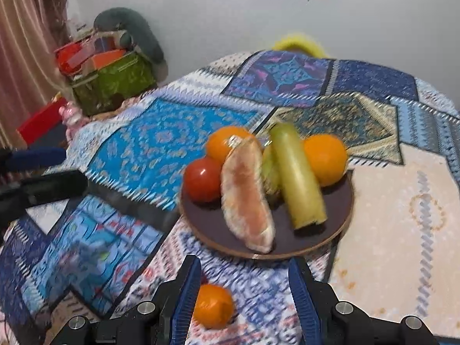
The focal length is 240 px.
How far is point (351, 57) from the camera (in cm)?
99.7
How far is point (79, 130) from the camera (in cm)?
39.6
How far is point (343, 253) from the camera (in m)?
0.212
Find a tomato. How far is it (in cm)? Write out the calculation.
Position in the image: (201, 176)
Endpoints: (201, 202), (202, 158)
Apparent size = √((202 − 201)² + (202 − 158)²) = 44 px
Real size ≈ 4.7 cm
Depth = focal length × real size ÷ apparent size = 240 × 4.7 ÷ 44 = 25.6 cm
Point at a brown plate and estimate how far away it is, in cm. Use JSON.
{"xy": [205, 219], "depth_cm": 24.7}
